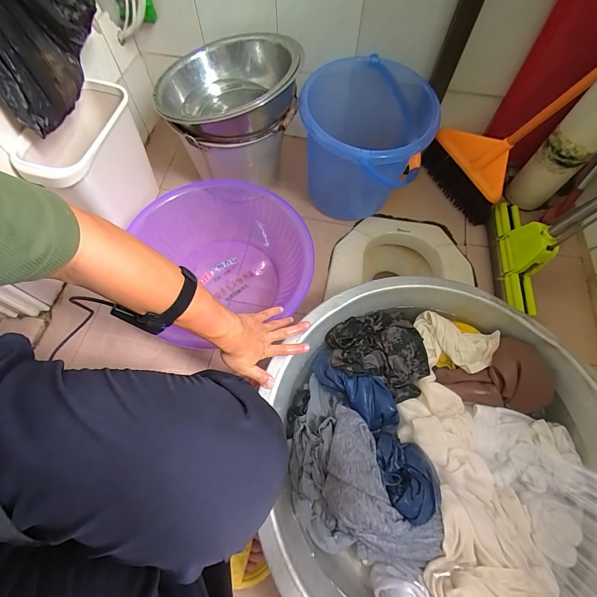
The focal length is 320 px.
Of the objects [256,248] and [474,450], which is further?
[256,248]

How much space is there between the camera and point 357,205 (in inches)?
32.33

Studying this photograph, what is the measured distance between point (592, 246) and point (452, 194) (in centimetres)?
37.1

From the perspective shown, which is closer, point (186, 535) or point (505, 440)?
point (186, 535)

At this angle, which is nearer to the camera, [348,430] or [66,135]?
[348,430]

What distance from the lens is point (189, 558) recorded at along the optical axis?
0.689ft

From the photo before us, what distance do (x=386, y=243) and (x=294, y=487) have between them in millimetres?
667

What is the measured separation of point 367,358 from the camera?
62.2 centimetres

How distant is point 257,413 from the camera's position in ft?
0.822

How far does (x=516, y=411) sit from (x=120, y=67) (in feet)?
3.883

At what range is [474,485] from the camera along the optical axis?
0.527 metres

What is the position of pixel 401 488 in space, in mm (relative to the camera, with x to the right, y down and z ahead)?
(164, 301, 500)

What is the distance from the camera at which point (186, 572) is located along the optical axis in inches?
8.47

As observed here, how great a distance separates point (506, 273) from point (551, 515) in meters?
0.504

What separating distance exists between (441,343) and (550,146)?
597 millimetres

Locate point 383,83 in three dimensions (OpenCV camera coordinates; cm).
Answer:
(22.0, -55.7, 81.6)

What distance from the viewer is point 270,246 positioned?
0.822 metres

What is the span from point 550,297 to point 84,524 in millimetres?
984

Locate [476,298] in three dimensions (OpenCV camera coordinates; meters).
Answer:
(0.365, 0.000, 0.647)

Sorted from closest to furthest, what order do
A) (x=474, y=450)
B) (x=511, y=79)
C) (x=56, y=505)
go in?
(x=56, y=505) → (x=474, y=450) → (x=511, y=79)

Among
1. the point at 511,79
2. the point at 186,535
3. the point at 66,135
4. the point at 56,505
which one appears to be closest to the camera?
the point at 186,535

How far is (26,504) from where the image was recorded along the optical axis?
0.787 feet

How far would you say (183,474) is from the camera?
20.3 cm
